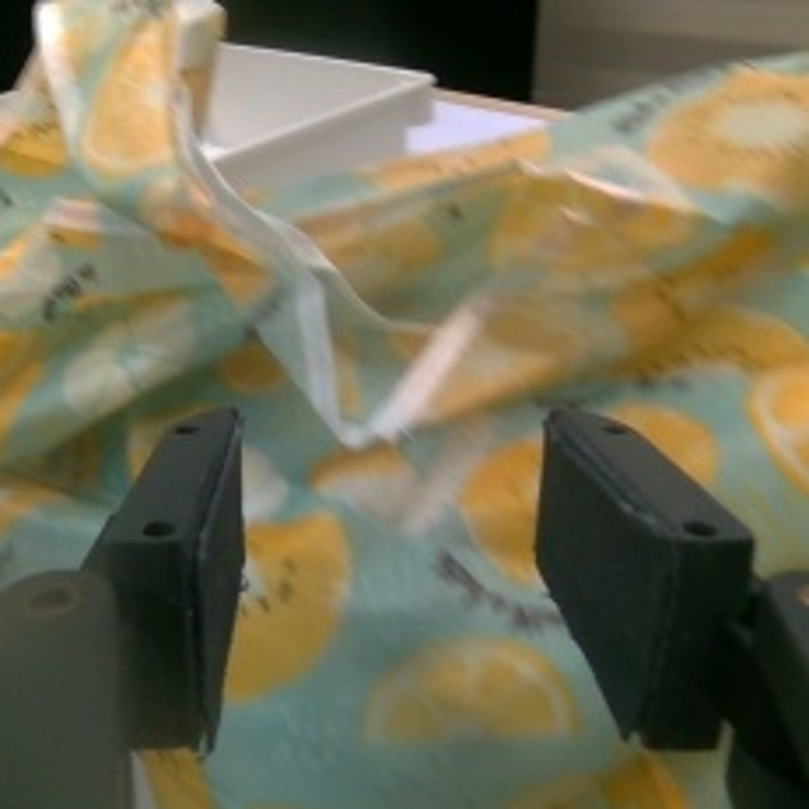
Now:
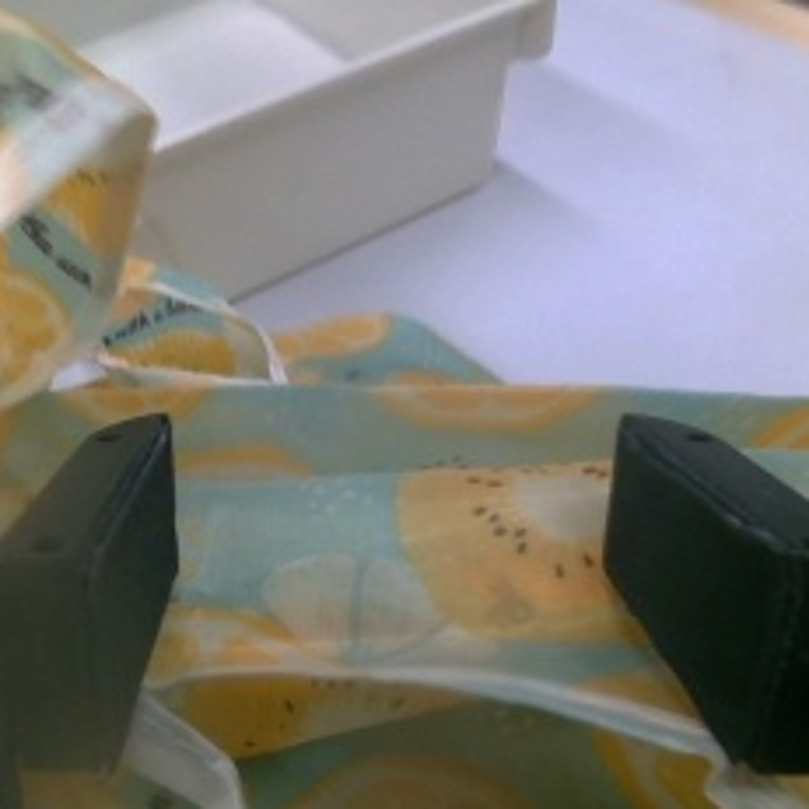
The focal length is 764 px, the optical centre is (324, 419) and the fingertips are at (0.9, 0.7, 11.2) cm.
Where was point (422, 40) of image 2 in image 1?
[351, 105]
